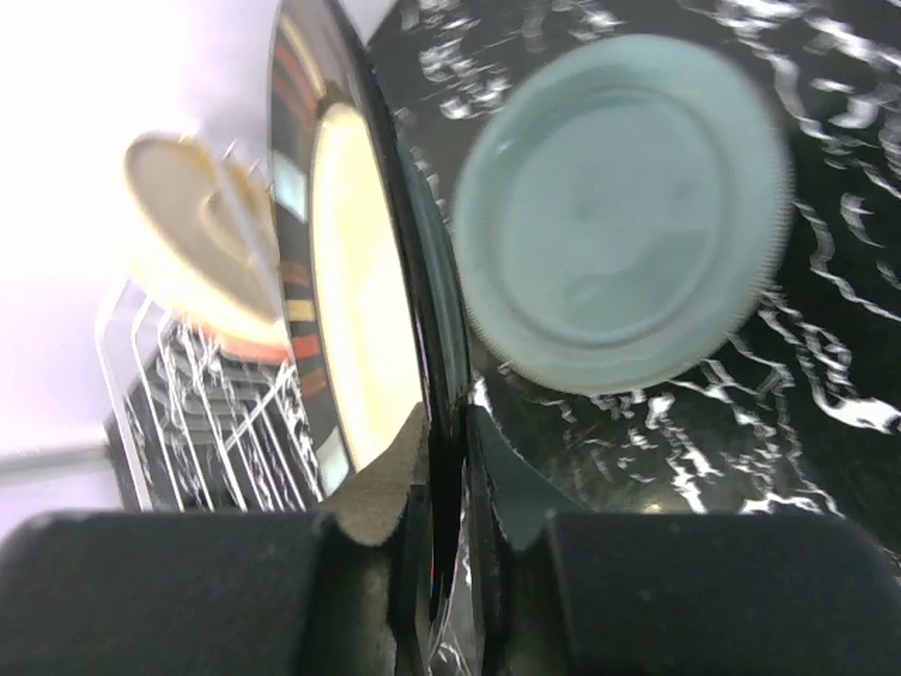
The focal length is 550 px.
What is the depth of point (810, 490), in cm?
28.9
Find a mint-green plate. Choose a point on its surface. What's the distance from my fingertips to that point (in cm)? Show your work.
Where the fingertips would meet: at (449, 416), depth ≈ 14.9 cm
Mint-green plate: at (624, 200), depth ≈ 34.2 cm
Ahead = object depth − fingertip depth = 34.2 − 14.9 = 19.3 cm
Right of the fingertips ≈ 10.6 cm
Down from the fingertips ≈ -10.9 cm
Total distance = √(ahead² + right² + down²) = √(19.3² + 10.6² + (-10.9)²) = 24.6 cm
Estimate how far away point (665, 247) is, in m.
0.325
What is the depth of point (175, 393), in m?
0.759
